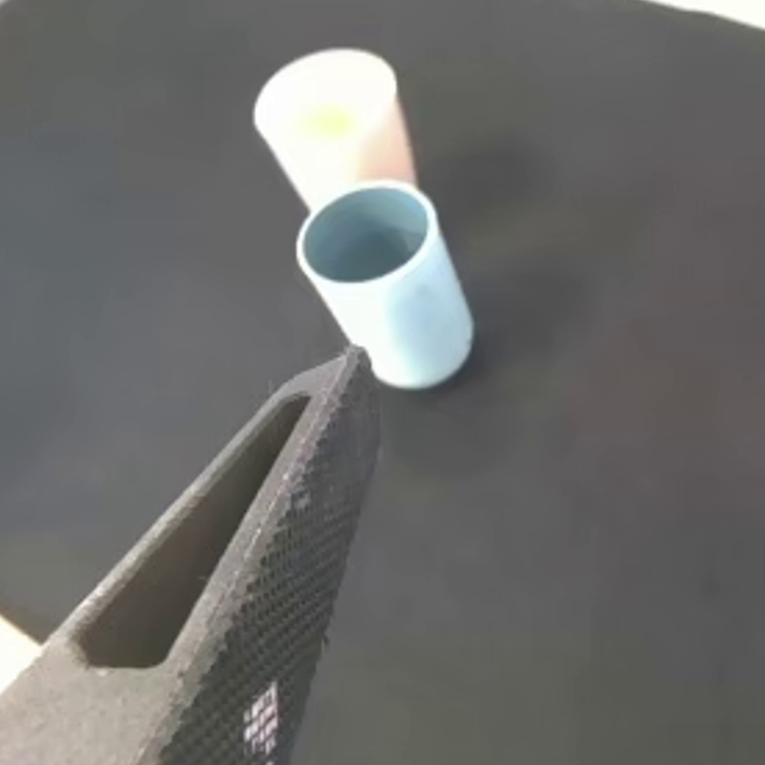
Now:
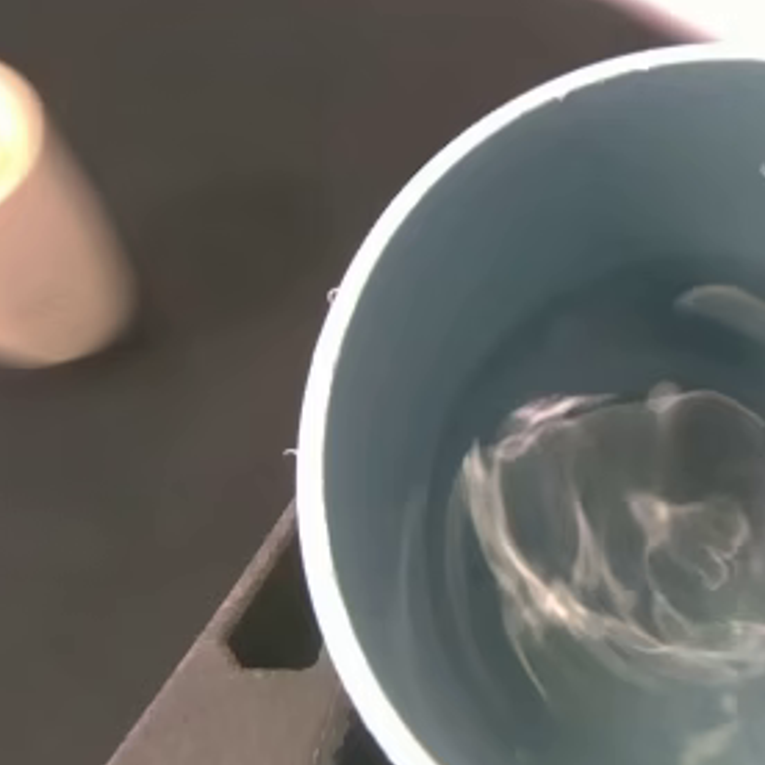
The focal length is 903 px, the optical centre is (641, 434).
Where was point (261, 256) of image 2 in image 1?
[500, 182]
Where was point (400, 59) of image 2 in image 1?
[568, 63]
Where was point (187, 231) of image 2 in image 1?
[450, 175]
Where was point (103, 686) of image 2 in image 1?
[445, 418]
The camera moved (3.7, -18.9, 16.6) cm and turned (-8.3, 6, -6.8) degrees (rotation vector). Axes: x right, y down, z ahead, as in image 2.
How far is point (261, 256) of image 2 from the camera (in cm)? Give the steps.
Match in image 1: (500, 182)
Lens distortion: small
Without the rotation = (500, 182) rotated by (8.3, -6, 6.8) degrees = (432, 5)
Shift in y = 5 - 256 = -251 px
Pixels from centre = 5 - 434 = -429 px
Depth = (focal length * move down - pixels from centre * move ahead) / shift = (903 * (-18.9) - (-429) * 16.6) / (-251) = (-17066.7 - (-7121.4)) / (-251) = -9945.3 / (-251) = 39.6 cm
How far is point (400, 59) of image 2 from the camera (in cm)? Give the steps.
Match in image 1: (568, 63)
Lens distortion: small
Without the rotation = (568, 63) rotated by (8.3, -6, 6.8) degrees = (519, -119)
Shift in y = -119 - 59 = -178 px
Pixels from centre = -119 - 434 = -553 px
Depth = (focal length * move down - pixels from centre * move ahead) / shift = (903 * (-18.9) - (-553) * 16.6) / (-178) = (-17066.7 - (-9179.8)) / (-178) = -7886.9 / (-178) = 44.3 cm
